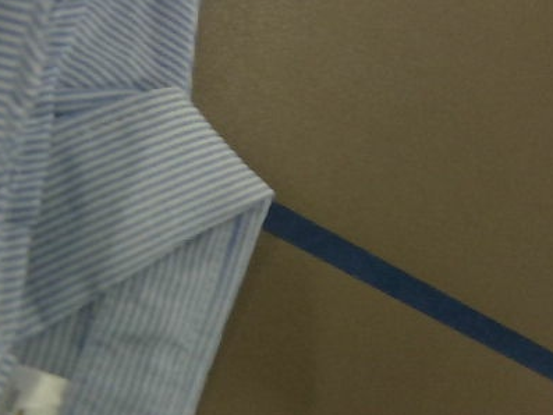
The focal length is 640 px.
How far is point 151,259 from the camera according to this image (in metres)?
0.168

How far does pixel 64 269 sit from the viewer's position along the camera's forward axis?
16.1 centimetres

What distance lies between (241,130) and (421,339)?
0.095 metres

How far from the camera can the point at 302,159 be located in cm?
20.9

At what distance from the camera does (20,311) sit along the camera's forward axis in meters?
0.154

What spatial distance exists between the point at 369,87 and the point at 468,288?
0.081 metres

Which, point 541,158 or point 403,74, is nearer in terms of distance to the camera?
point 403,74

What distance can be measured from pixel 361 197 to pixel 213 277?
63 millimetres

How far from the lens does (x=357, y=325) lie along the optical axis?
0.213m

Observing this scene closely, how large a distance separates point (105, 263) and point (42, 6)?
0.067m

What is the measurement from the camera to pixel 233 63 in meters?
0.199

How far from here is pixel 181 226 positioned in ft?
0.560

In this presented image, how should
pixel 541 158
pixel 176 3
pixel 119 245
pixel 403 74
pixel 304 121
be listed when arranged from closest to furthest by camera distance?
pixel 119 245, pixel 176 3, pixel 304 121, pixel 403 74, pixel 541 158

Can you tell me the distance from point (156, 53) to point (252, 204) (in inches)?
1.98

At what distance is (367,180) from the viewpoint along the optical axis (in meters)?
0.221

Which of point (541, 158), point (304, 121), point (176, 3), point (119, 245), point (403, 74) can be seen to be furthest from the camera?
point (541, 158)

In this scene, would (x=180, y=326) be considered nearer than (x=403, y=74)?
Yes

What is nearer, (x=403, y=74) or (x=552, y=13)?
(x=403, y=74)

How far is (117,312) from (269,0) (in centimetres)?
11.0

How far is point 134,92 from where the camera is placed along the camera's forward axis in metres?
0.172

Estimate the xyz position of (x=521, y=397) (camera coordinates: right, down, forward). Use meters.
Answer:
(0.090, 0.070, 0.246)

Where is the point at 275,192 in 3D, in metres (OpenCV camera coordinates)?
(-0.001, -0.005, 0.202)

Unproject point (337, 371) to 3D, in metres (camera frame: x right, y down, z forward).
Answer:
(0.019, 0.052, 0.207)
